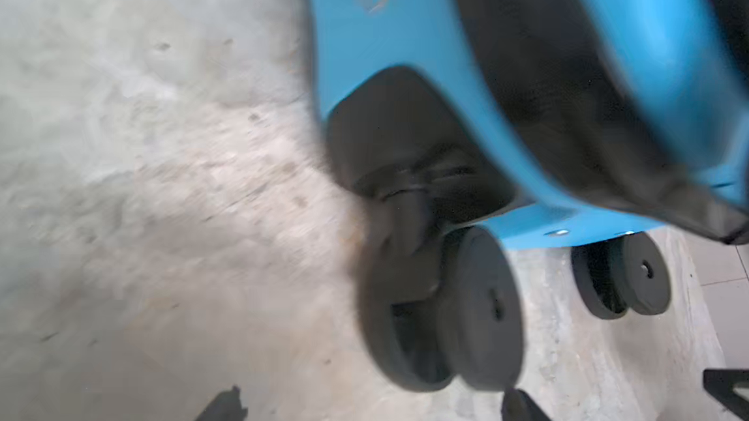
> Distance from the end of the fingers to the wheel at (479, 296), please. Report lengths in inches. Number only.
3.1
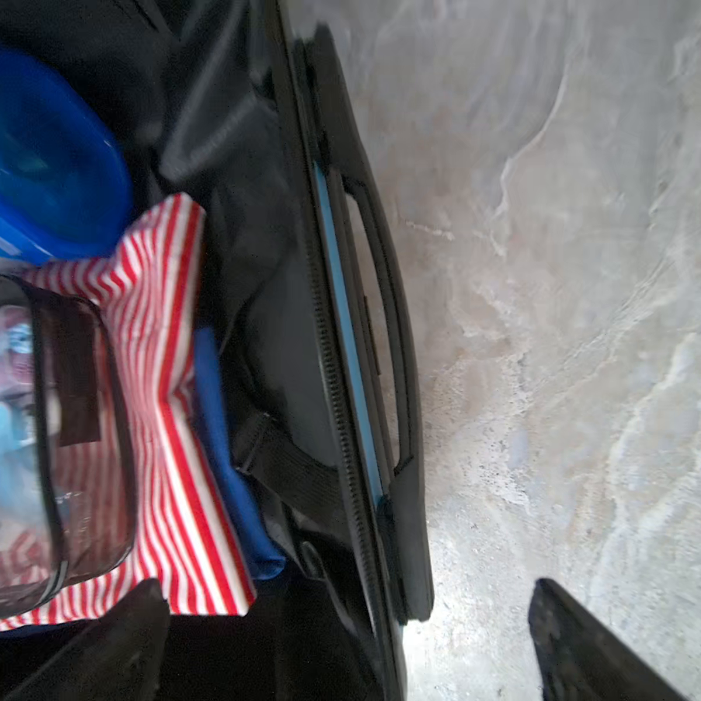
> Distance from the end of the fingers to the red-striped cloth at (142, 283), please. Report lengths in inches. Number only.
6.7
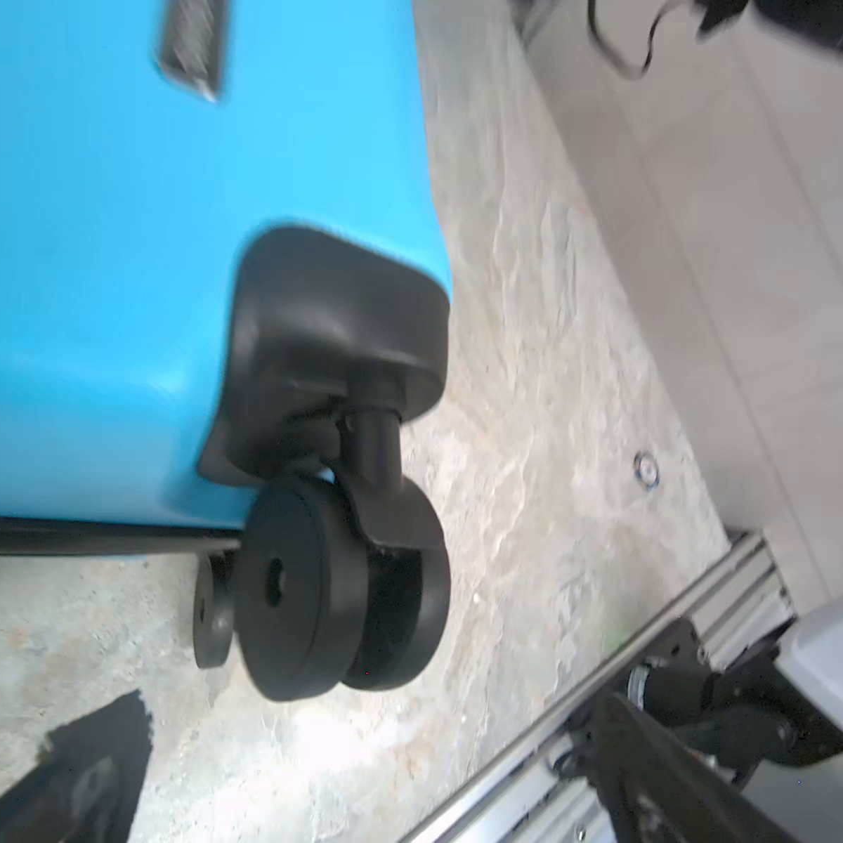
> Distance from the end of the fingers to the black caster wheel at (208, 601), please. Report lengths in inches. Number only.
7.2
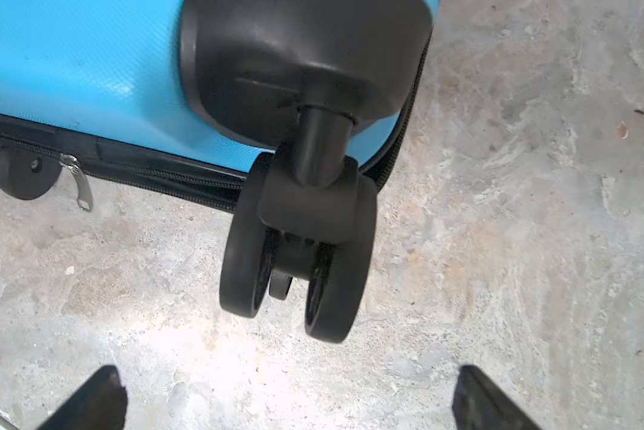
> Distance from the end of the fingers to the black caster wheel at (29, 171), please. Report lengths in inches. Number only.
12.6
